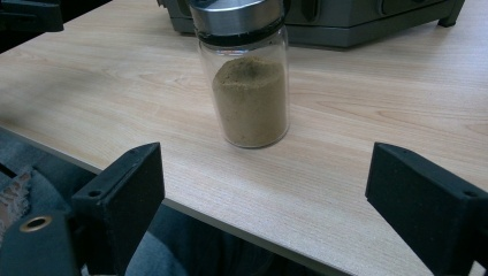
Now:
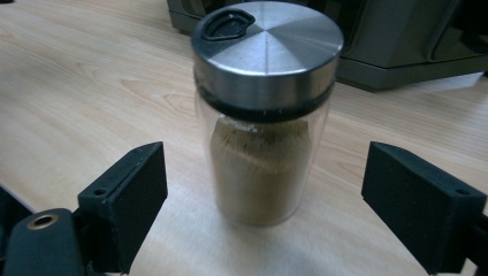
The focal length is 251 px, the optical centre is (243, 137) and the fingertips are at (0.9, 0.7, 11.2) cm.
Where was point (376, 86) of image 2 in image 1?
[345, 45]
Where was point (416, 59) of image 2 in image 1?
[371, 16]
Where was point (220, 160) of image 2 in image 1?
[219, 91]
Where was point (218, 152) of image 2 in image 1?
[217, 86]
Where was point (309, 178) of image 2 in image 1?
[294, 115]
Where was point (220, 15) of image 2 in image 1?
out of view
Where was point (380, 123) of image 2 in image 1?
[350, 71]
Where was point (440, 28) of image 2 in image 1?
out of view
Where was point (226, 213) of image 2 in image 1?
[232, 143]
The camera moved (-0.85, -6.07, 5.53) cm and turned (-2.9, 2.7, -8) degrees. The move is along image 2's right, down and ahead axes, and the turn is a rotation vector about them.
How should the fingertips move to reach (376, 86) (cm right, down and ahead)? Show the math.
In image 1: (345, 45)
Lens distortion: small
Corrected for the turn = (345, 45) rotated by (2.9, -2.7, 8) degrees = (346, 47)
Disparity in y = 47 - 86 = -39 px
Pixels from centre = 47 - 137 = -90 px
Depth = (focal length * move down - pixels from centre * move ahead) / disparity = (251 * (-6.07) - (-90) * 5.53) / (-39) = (-1523.57 - (-497.7)) / (-39) = -1025.87 / (-39) = 26.3 cm
Right of the camera = (x - centre x) * depth / focal length = (376 - 243) * 26.3 / 251 = 13.9 cm
Down from the camera = (y - centre y) * depth / focal length = (86 - 137) * 26.3 / 251 = -5.3 cm
Offset = (right, down, depth) - fingertips = (13.9, -5.3, 26.3) - (0.9, 0.7, 11.2) = (13.0, -6.0, 15.1) cm
Is that point where the fingertips would close? no
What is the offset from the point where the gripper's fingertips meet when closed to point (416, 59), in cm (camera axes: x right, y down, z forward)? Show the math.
In image 1: (371, 16)
Lens distortion: small
Corrected for the turn = (371, 16) rotated by (2.9, -2.7, 8) degrees = (376, 22)
Disparity in x = 376 - 416 = -40 px
Pixels from centre = 376 - 243 = 133 px
Depth = (focal length * move right - pixels from centre * move ahead) / disparity = (251 * (-0.85) - 133 * 5.53) / (-40) = (-213.35 - 735.49) / (-40) = -948.84 / (-40) = 23.7 cm
Right of the camera: about 16.5 cm
Down from the camera: about -7.5 cm
Offset = (right, down, depth) - fingertips = (16.5, -7.5, 23.7) - (0.9, 0.7, 11.2) = (15.6, -8.2, 12.5) cm
Is that point where the fingertips would close? no
